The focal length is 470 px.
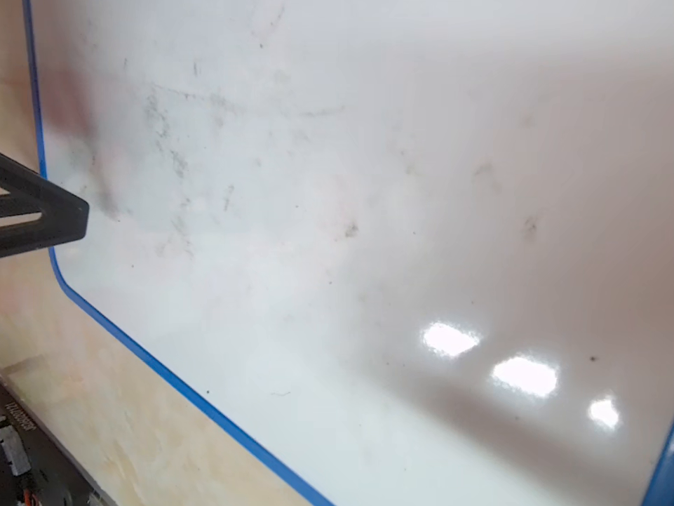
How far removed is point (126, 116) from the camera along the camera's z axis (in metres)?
0.202

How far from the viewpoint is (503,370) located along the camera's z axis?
10.3 cm

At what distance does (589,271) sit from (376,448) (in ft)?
0.262

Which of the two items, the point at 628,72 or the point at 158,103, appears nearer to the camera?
the point at 628,72

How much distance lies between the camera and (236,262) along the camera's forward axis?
0.167 metres

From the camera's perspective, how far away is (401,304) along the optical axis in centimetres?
12.1

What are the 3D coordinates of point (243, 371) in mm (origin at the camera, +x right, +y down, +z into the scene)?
(-32, 40, 176)

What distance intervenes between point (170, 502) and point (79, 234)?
12.3 centimetres

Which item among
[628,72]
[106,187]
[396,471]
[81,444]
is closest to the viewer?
[628,72]

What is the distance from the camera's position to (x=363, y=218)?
4.95 inches

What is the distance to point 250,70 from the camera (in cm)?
14.8

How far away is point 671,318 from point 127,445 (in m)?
0.263

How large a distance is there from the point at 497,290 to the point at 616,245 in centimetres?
2.7

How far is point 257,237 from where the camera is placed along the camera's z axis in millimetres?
158

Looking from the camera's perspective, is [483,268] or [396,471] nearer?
[483,268]

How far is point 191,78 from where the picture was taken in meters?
0.170

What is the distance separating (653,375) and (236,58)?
0.136 metres

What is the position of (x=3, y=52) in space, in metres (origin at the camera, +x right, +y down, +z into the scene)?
(-0.163, -0.092, 0.281)

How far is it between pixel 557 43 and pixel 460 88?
22 mm

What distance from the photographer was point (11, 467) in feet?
1.178

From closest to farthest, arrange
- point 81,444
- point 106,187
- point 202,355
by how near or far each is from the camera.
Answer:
point 202,355
point 106,187
point 81,444

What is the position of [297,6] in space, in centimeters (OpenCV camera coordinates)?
(-0.9, -5.9, 13.2)
